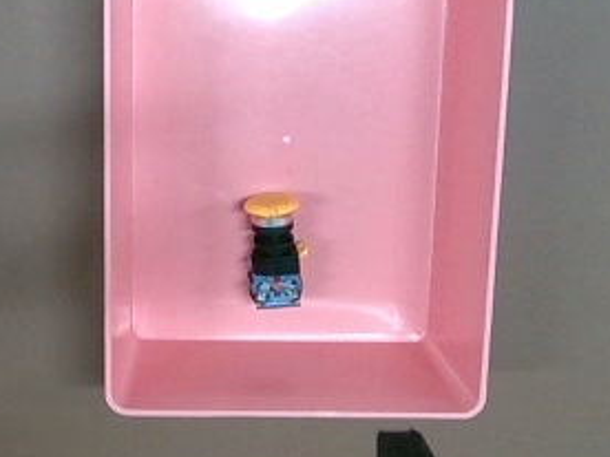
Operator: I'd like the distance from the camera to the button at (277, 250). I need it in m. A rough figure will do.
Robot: 0.60
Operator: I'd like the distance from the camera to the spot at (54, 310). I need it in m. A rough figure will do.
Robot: 0.62
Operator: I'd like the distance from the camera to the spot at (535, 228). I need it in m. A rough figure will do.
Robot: 0.65
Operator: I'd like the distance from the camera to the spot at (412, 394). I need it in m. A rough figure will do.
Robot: 0.59
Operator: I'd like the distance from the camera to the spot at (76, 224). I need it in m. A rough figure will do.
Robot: 0.61
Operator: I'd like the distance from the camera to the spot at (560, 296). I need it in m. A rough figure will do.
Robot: 0.67
